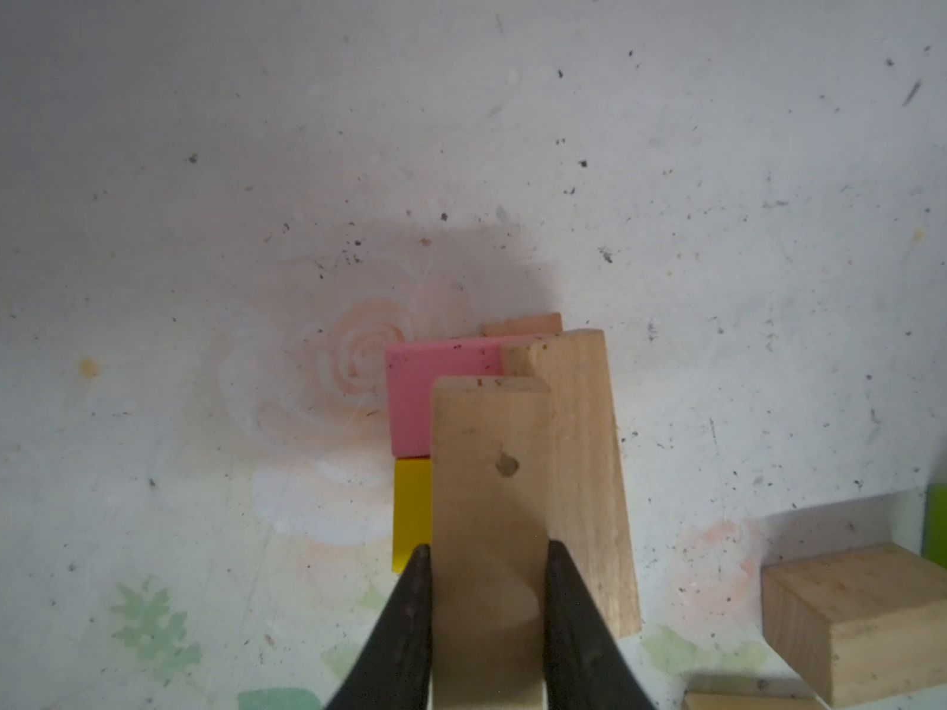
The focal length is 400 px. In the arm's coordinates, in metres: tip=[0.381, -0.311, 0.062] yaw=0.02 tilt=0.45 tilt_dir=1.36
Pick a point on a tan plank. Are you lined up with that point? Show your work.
Tan plank: pixel (582, 480)
Going straight down, the gripper lands at: (486, 572)
Gap right in the picture ≈ 0.024 m
Gap up in the picture ≈ 0.019 m
Picture right, in the arm's axes = (cos(yaw), sin(yaw)) = (cos(0.02), sin(0.02)) = (1.000, 0.020)
Picture up, in the arm's axes = (-sin(yaw), cos(yaw)) = (-0.020, 1.000)
Move = gap right × picture right + gap up × picture up = 0.024 × (1.000, 0.020) + 0.019 × (-0.020, 1.000) = (0.024, 0.019) m
New position = tip + move = (0.381, -0.311) + (0.024, 0.019) = (0.405, -0.292) m
Length of the move = √(0.024² + 0.019²) = 0.031 m
Lined up (within 0.02 m)? 0.031 ≥ 0.02, so no
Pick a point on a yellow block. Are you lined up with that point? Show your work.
Yellow block: pixel (411, 510)
Going straight down, the gripper lands at: (486, 572)
Gap right in the picture ≈ -0.019 m
Gap up in the picture ≈ 0.007 m
Picture right, in the arm's axes = (cos(yaw), sin(yaw)) = (cos(0.02), sin(0.02)) = (1.000, 0.020)
Picture up, in the arm's axes = (-sin(yaw), cos(yaw)) = (-0.020, 1.000)
Move = gap right × picture right + gap up × picture up = -0.019 × (1.000, 0.020) + 0.007 × (-0.020, 1.000) = (-0.019, 0.007) m
New position = tip + move = (0.381, -0.311) + (-0.019, 0.007) = (0.362, -0.304) m
Length of the move = √((-0.019)² + 0.007²) = 0.02025 m
Lined up (within 0.02 m)? 0.02025 ≥ 0.02, so no
